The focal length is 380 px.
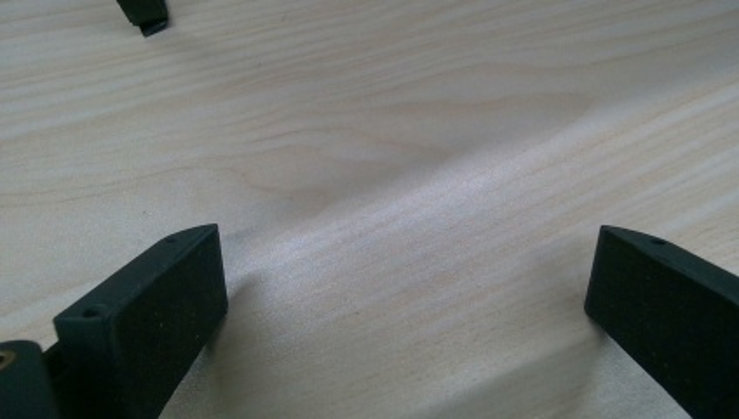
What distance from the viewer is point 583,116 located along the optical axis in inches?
6.17

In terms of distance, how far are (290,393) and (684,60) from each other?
215 mm

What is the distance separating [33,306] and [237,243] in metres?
0.064

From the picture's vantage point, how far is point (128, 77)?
0.164m

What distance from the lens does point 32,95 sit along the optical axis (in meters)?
0.159

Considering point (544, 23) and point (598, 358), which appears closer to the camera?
point (598, 358)

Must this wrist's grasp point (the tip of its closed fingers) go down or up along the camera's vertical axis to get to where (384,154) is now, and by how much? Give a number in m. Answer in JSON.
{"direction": "up", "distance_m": 0.029}

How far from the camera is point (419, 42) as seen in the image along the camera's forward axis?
6.93 inches

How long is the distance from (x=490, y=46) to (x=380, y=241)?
0.111 meters

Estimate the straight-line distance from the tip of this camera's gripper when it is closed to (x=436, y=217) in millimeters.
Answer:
26

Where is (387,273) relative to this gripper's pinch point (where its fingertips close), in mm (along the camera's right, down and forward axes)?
(-4, 13, 11)

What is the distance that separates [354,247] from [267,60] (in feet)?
0.324

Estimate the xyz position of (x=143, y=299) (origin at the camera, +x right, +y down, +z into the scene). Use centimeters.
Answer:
(-3.9, 1.5, 6.5)

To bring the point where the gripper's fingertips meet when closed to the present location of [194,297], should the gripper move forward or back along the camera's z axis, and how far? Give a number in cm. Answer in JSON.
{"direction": "back", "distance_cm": 3.4}

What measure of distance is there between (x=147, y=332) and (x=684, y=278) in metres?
0.097

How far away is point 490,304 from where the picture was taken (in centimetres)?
12.0

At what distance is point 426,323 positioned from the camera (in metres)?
0.117

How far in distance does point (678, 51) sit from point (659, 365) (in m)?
0.167

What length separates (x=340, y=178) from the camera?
14.2 cm

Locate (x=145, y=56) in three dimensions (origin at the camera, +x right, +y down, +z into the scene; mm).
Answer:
(-102, -69, 170)

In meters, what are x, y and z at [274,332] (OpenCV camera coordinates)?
(-0.029, 0.037, 0.116)

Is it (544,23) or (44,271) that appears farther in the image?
(544,23)

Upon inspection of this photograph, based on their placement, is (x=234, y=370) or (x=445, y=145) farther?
(x=445, y=145)

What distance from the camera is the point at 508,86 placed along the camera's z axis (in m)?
0.164

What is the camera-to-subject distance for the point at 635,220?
0.440ft
